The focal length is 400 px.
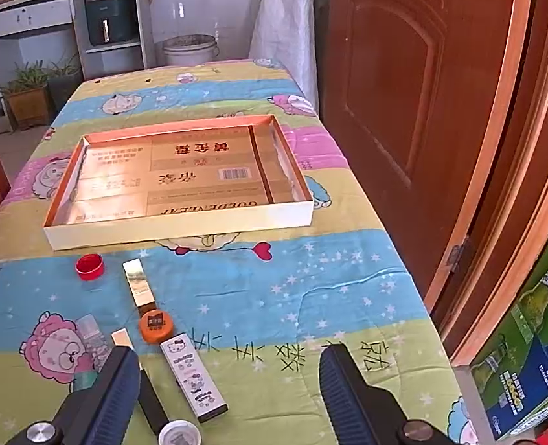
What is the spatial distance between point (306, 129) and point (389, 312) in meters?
0.366

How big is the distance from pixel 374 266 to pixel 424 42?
60.0 centimetres

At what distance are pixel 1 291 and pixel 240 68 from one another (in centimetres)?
70.8

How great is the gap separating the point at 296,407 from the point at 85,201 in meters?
0.359

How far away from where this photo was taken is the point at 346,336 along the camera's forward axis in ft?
1.096

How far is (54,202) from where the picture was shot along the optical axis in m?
0.421

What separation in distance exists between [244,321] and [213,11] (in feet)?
7.225

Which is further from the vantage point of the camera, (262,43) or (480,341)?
(262,43)

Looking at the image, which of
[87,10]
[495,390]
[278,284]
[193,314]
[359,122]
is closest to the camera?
[193,314]

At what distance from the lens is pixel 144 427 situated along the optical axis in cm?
25.9

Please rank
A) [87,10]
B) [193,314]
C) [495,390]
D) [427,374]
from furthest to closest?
[87,10] → [495,390] → [193,314] → [427,374]

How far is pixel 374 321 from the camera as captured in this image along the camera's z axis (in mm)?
347

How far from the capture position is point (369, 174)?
1.153m

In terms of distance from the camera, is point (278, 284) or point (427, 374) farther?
point (278, 284)

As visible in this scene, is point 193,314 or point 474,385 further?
point 474,385

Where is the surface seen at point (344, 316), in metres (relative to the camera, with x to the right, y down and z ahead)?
(0.065, 0.084, 0.351)

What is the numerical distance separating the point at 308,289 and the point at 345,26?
1.030 m

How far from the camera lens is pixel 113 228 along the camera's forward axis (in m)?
0.398

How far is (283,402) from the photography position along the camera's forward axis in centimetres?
28.4

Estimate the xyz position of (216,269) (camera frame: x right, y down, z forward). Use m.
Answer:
(-0.057, 0.047, 0.388)

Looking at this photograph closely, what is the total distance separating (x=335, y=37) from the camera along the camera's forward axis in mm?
1216

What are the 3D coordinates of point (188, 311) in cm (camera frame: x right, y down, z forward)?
(-7.7, 8.0, 34.8)

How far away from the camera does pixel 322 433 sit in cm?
26.5
